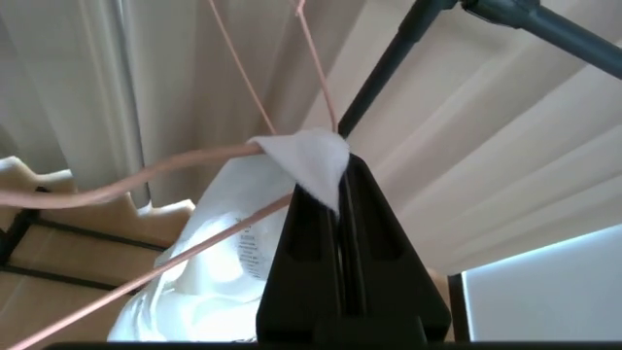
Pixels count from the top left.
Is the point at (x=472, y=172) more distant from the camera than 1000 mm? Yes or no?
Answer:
No
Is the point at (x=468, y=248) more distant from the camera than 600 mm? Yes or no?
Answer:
Yes
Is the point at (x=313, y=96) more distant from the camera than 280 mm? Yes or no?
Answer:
Yes
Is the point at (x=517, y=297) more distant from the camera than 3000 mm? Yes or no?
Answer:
No
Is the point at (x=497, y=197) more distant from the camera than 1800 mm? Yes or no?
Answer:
No
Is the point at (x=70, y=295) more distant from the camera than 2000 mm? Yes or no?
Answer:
No
